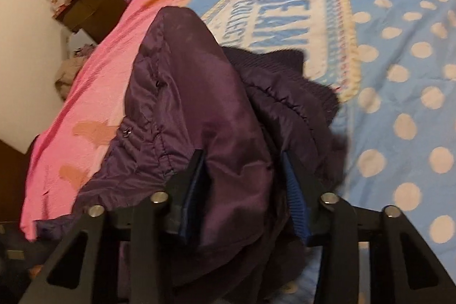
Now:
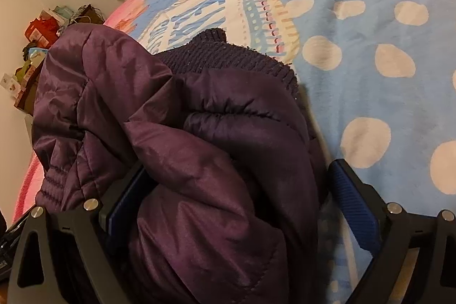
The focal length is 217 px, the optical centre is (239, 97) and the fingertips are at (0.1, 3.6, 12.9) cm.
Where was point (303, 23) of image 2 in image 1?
[366, 71]
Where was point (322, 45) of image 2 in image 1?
[371, 95]
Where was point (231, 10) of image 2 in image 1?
[315, 24]
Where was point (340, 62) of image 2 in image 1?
[377, 110]
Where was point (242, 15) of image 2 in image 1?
[324, 35]
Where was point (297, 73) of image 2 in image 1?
[351, 107]
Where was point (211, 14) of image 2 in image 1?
[297, 17]
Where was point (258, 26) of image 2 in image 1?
[334, 53]
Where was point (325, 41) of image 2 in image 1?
[374, 93]
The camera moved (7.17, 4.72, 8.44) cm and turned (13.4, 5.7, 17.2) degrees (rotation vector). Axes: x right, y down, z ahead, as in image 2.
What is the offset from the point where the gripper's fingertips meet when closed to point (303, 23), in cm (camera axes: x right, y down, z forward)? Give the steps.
Same point in image 1: (366, 71)
Lens distortion: too large to triangulate
Estimated depth: about 17.9 cm
Right of the camera: about 5.7 cm
Down from the camera: about -6.6 cm
From the fingertips = (right, down, depth) - fingertips = (5.7, -6.6, 17.9) - (0.1, 3.6, 12.9) = (5.6, -10.2, 5.0) cm
Between the fingers? no
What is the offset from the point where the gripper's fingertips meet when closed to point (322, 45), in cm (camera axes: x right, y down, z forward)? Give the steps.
Same point in image 1: (371, 95)
Lens distortion: too large to triangulate
Estimated depth: about 15.4 cm
Right of the camera: about 6.3 cm
Down from the camera: about -4.0 cm
From the fingertips = (right, down, depth) - fingertips = (6.3, -4.0, 15.4) - (0.1, 3.6, 12.9) = (6.2, -7.6, 2.5) cm
Between the fingers? no
